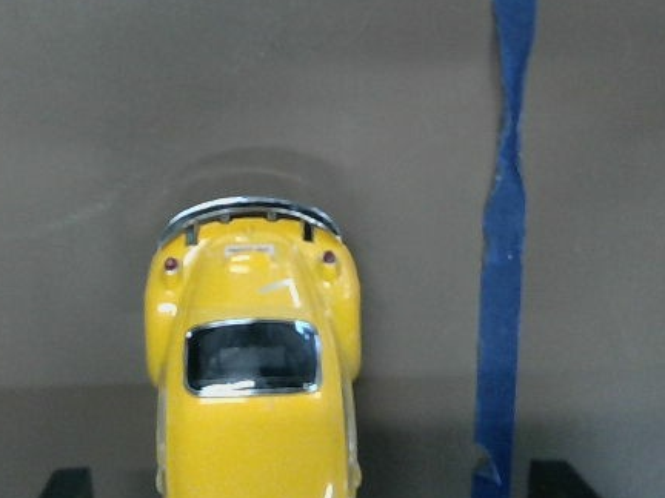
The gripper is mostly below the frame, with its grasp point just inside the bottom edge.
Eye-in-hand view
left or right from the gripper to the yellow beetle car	left
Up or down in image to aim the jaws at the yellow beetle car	up
